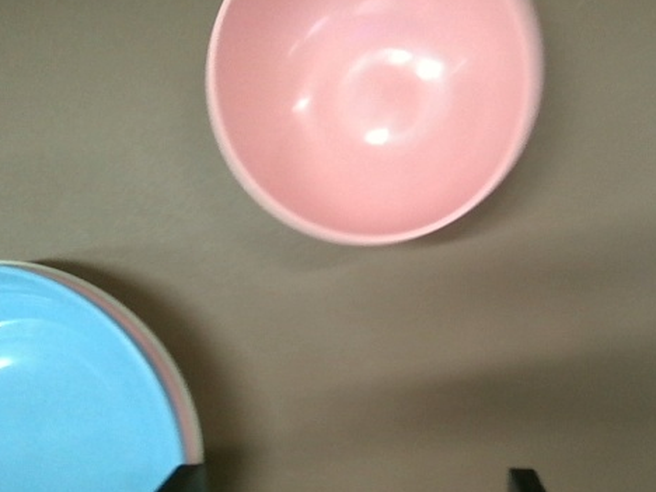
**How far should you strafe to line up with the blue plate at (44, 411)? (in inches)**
left by 7.1

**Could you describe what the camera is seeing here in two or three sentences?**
A glossy pink bowl sits near the top of a plain brownish-grey surface, and it looks empty. At the lower left, a shiny blue dish rests on top of other round dishes with pinkish and pale rims, partly cut off by the frame. Dark gripper tips peek in along the bottom edge, and the picture is a little blurry.

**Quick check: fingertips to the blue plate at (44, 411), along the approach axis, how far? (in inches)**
5.1

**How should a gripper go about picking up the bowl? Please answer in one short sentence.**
Pinch the rim gently from one side, with one finger inside and one outside, and lift it level.

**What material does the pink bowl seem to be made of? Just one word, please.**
Plastic

